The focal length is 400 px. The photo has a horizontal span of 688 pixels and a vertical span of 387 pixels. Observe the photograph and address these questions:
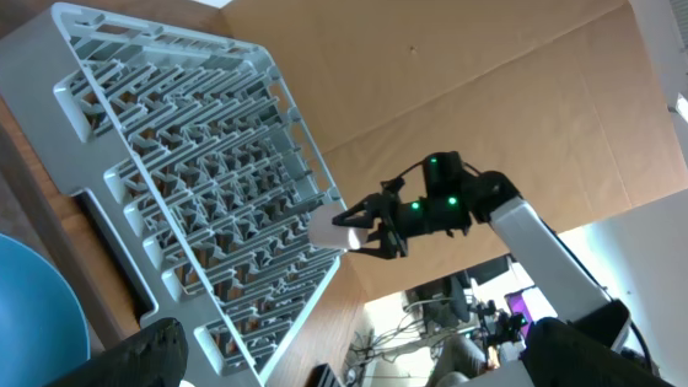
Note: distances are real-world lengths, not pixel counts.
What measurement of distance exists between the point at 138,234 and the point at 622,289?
3927mm

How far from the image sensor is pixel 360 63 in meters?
0.900

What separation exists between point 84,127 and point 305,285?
17.23 inches

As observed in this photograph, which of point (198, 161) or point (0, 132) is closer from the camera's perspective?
point (0, 132)

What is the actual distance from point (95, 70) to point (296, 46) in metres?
0.508

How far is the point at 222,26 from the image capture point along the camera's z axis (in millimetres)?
924

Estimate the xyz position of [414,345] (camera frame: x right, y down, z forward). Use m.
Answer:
(0.503, 1.080, 2.797)

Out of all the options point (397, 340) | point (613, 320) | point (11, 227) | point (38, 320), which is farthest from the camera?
point (397, 340)

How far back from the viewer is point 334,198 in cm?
86.8

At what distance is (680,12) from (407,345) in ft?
9.941

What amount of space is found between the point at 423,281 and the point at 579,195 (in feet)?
1.372

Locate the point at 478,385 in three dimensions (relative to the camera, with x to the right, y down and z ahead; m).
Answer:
(0.161, 0.230, 0.467)

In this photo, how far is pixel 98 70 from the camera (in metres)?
0.461

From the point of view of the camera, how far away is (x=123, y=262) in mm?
439

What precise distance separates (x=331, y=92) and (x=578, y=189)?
23.33 inches

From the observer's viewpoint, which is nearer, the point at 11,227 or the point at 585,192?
the point at 11,227

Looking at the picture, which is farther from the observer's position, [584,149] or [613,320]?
[584,149]

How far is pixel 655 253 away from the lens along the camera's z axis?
3140 mm

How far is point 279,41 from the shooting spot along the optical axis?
935 mm

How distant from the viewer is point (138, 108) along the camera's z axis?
453mm

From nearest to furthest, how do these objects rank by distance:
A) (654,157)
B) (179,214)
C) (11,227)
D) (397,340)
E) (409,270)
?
(11,227) < (179,214) < (654,157) < (409,270) < (397,340)

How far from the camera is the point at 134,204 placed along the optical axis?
0.420 m

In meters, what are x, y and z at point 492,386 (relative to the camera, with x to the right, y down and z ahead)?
(0.174, 0.226, 0.457)
